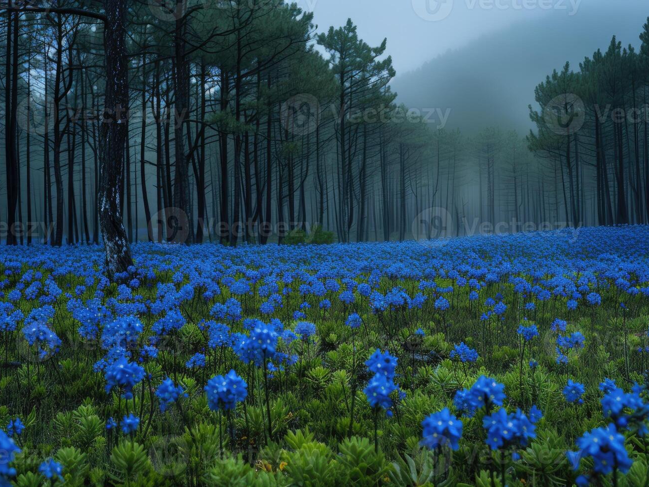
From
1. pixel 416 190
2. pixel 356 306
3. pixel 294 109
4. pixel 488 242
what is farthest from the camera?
pixel 416 190

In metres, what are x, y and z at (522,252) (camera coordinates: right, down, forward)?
(8.35, 0.39, 15.28)

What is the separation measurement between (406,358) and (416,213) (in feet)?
201

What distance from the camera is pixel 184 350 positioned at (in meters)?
4.84

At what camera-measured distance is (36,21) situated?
21219 mm

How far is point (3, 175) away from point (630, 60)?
256 feet

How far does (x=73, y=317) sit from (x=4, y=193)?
237 ft

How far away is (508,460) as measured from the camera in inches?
85.8

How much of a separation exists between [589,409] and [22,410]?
200 inches

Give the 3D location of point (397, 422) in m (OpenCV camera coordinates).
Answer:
(0.61, 1.47, 3.01)

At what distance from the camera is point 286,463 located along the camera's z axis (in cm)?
254

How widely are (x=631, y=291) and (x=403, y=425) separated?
20.6 feet

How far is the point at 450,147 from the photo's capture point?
184ft

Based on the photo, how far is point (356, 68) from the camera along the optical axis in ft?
97.2

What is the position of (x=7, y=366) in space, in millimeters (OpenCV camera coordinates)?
(-3433, 1333, 4090)

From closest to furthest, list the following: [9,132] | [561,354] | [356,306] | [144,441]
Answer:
[144,441] < [561,354] < [356,306] < [9,132]

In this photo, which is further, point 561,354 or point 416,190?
point 416,190

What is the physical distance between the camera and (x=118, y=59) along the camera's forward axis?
332 inches

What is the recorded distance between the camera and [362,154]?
42735 millimetres

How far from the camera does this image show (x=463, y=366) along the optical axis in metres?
3.96

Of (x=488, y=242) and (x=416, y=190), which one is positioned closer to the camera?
(x=488, y=242)

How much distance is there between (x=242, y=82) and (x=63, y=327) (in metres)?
23.5

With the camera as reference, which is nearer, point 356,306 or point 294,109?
point 356,306
